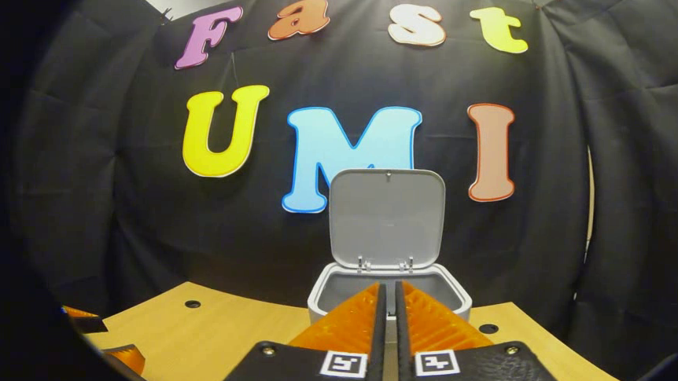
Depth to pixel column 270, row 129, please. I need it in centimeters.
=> It's 63.2 cm away.
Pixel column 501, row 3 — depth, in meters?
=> Maybe 0.523 m.
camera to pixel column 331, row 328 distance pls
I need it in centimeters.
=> The depth is 9.6 cm.
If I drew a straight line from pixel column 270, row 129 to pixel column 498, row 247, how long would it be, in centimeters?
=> Just about 73.3 cm.
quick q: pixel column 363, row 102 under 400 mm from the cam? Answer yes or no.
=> no
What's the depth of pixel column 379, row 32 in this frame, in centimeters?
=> Roughly 59.7 cm.
